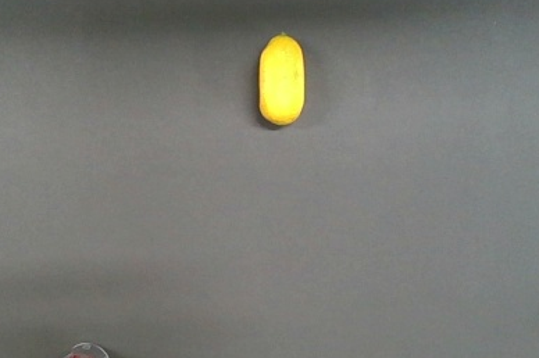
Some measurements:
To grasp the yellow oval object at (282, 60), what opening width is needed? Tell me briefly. Looks like 1.6 inches.
